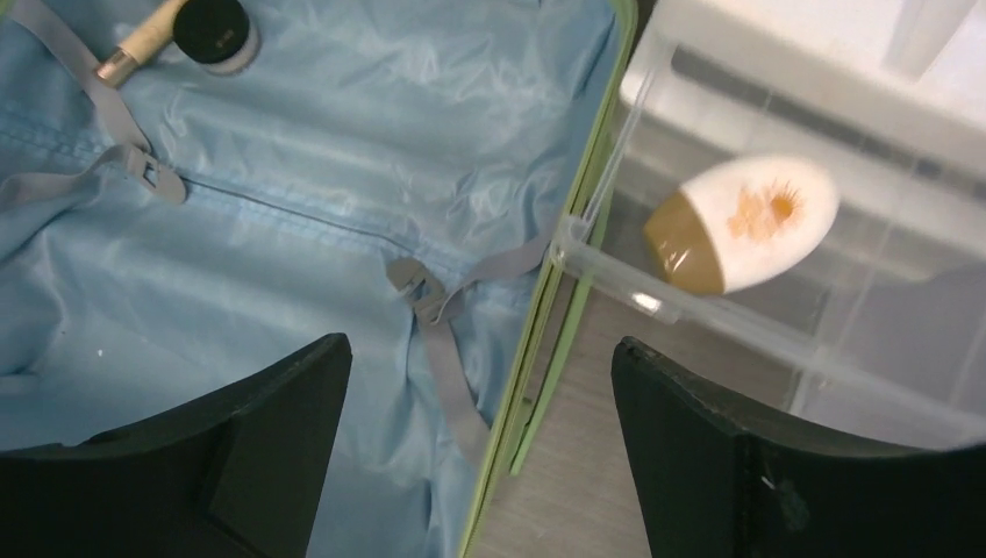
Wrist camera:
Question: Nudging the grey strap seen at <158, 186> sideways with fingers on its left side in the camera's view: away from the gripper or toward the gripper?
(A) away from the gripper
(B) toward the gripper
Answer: (B)

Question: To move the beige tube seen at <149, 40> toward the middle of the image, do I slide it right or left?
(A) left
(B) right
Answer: (B)

